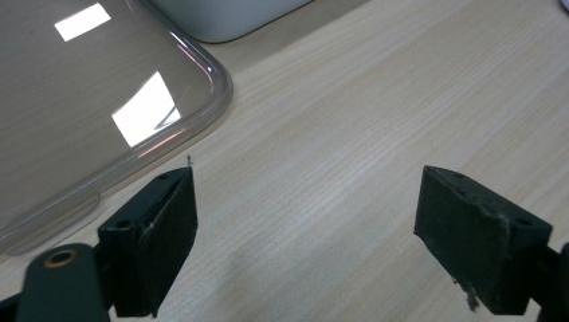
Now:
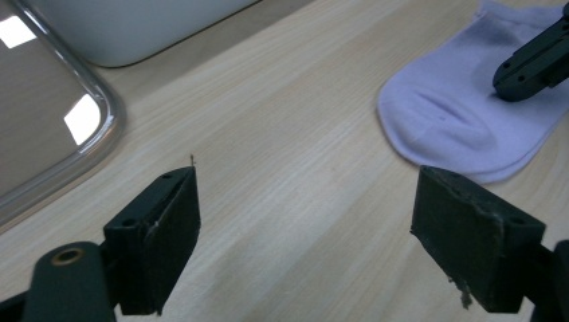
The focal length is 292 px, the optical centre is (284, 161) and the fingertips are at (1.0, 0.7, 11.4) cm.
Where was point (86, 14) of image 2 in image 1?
out of view
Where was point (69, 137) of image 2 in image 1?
[187, 99]
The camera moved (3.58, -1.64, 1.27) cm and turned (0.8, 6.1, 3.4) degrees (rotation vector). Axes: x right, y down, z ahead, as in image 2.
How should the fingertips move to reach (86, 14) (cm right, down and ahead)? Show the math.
Match in image 1: out of view, so can't triangulate
Depth ~ 15.9 cm
Right of the camera ~ -10.9 cm
Down from the camera ~ -8.1 cm
Offset = (right, down, depth) - fingertips = (-10.9, -8.1, 15.9) - (1.0, 0.7, 11.4) = (-11.9, -8.8, 4.5) cm
Between the fingers? no
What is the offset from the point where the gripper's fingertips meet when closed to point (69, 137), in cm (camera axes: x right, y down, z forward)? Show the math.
Match in image 1: (187, 99)
Lens distortion: small
With the camera's turn undone = (187, 99) rotated by (-0.8, -6.1, -3.4) degrees = (148, 108)
Shift in x = 148 - 69 = 79 px
Pixels from centre = 148 - 284 = -136 px
Depth = (focal length * move right - pixels from centre * move ahead) / shift = (292 * 3.58 - (-136) * 1.27) / 79 = (1045.36 - (-172.72)) / 79 = 1218.08 / 79 = 15.4 cm
Right of the camera ~ -11.5 cm
Down from the camera ~ -1.3 cm
Offset = (right, down, depth) - fingertips = (-11.5, -1.3, 15.4) - (1.0, 0.7, 11.4) = (-12.5, -2.0, 4.0) cm
Between the fingers? no
